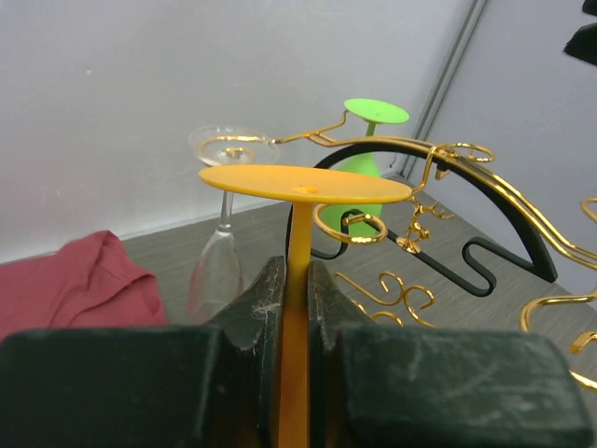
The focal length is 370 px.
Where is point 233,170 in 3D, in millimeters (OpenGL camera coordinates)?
(-25, 21, -139)

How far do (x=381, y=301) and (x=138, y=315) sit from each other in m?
0.33

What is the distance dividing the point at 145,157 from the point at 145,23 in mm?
170

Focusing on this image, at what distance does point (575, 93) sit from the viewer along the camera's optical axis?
2.116 ft

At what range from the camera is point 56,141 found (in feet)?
1.41

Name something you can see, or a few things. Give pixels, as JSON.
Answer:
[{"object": "orange wine glass", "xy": [304, 185]}]

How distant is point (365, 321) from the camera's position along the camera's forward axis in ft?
0.28

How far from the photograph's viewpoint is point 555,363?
1.30 inches

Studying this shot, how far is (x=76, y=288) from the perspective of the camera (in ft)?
1.37

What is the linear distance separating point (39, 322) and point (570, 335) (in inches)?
28.86

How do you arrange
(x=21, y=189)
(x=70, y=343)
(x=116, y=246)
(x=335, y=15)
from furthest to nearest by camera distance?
(x=335, y=15)
(x=116, y=246)
(x=21, y=189)
(x=70, y=343)

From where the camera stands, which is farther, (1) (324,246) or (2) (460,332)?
(1) (324,246)

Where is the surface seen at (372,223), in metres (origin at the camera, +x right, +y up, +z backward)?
(0.046, 0.001, -0.227)

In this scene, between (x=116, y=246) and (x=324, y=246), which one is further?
(x=324, y=246)

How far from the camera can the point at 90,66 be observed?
409 mm

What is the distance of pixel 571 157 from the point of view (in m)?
0.67

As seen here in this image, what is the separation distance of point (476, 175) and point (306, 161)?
482mm

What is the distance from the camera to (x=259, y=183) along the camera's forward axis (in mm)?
123
